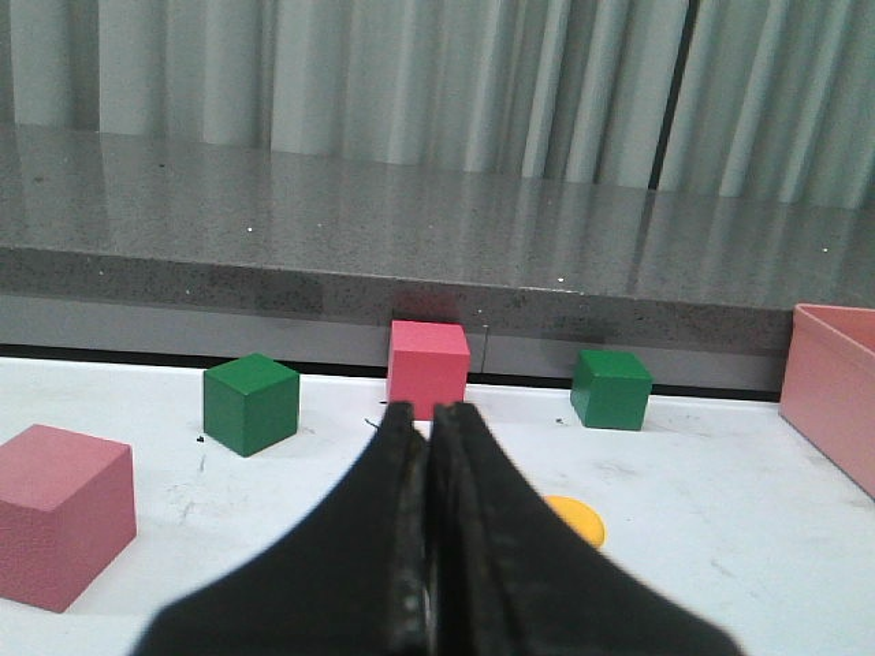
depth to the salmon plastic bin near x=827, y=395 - 54.5 cm
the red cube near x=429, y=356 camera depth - 51.1 cm
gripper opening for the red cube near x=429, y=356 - 6.1 cm
